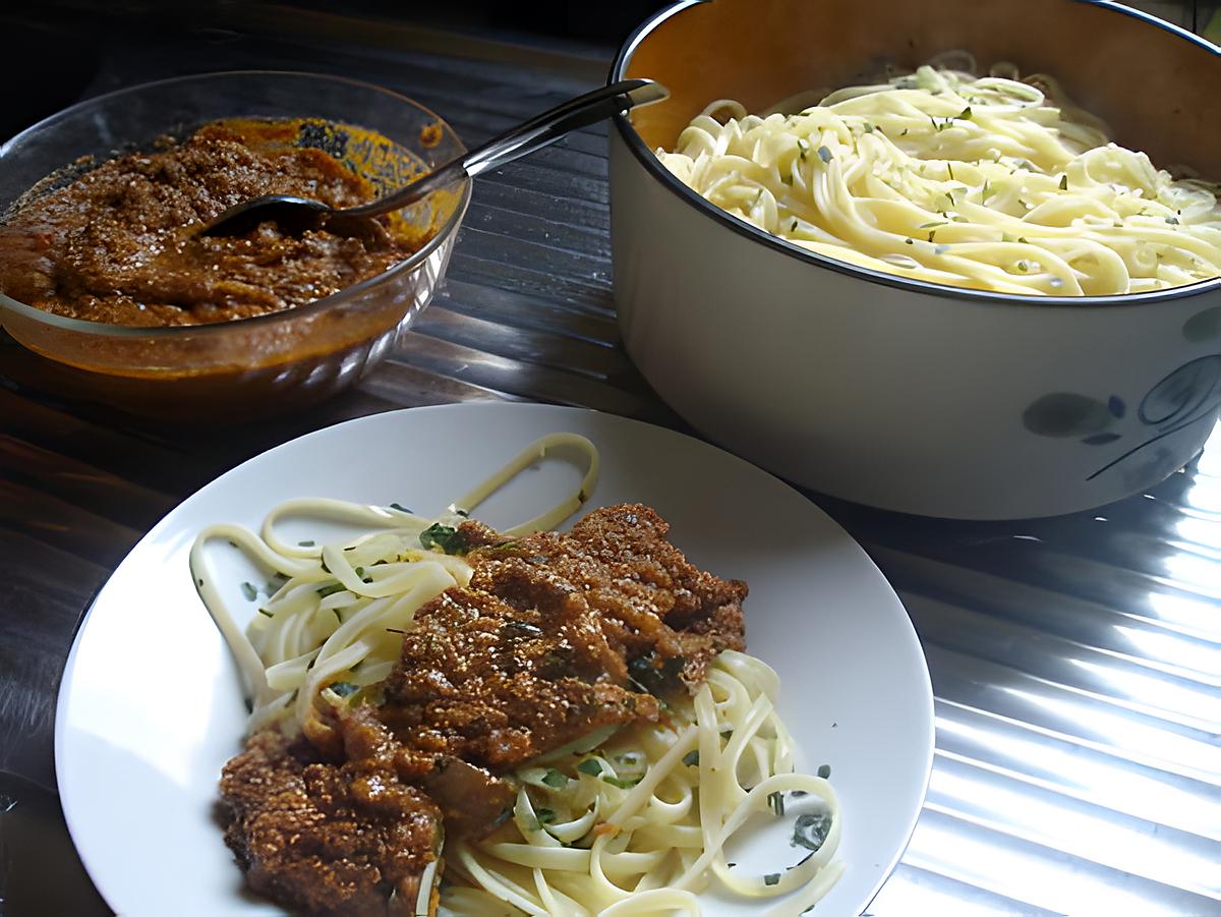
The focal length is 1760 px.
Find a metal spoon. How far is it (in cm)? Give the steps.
Pixel: (450, 171)
Edges: (204, 233), (665, 91)
Apparent span = √((665 - 204)² + (233 - 91)²) = 482 px
True span ≈ 17.5 cm
Depth = focal length · true span / apparent span = 1760 · 17.5 / 482 = 63.9 cm
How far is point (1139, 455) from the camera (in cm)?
56.8
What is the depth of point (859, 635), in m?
0.53
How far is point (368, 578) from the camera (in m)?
0.55
